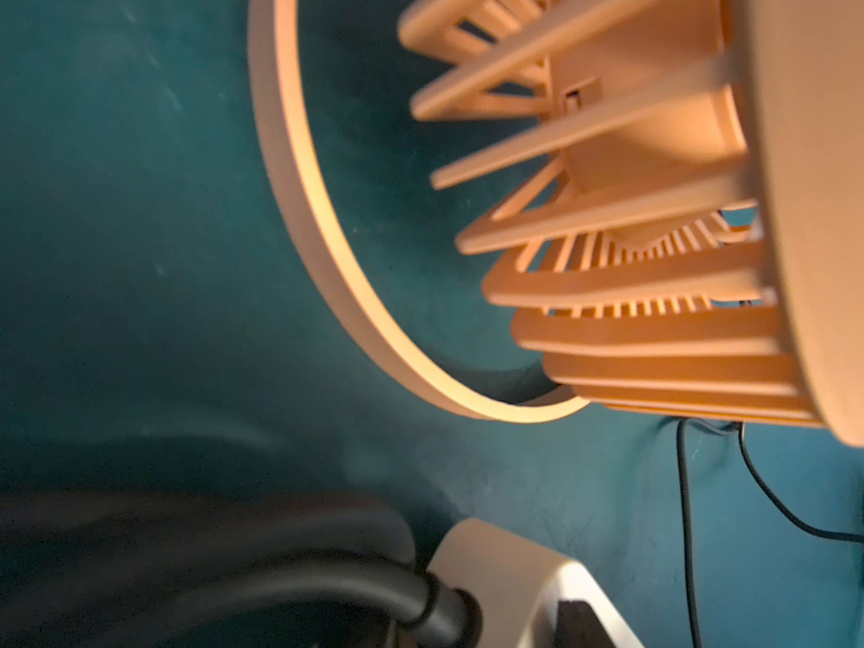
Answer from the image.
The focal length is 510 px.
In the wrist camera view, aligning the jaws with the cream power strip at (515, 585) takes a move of 0.6 centimetres right and 0.8 centimetres up.
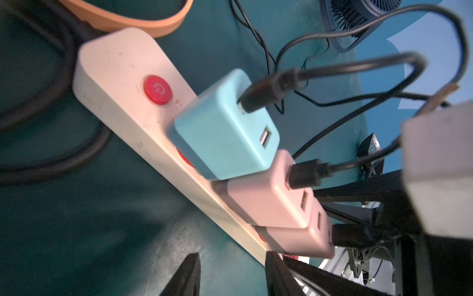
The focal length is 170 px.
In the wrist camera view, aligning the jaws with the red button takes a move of 4.2 centimetres left and 7.8 centimetres up.
